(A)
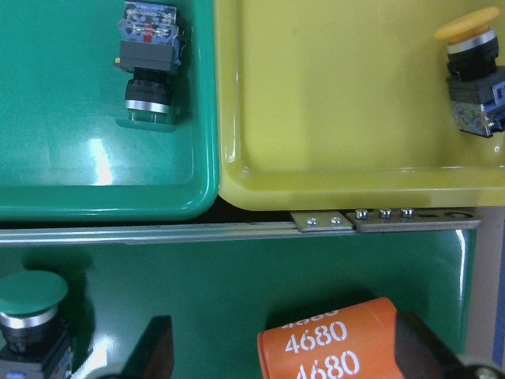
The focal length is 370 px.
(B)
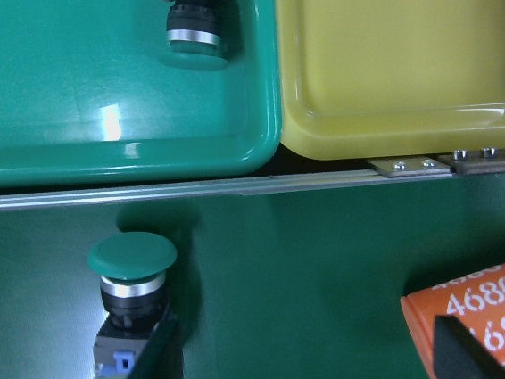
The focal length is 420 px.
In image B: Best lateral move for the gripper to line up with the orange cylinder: right.
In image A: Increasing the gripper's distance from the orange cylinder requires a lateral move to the left.
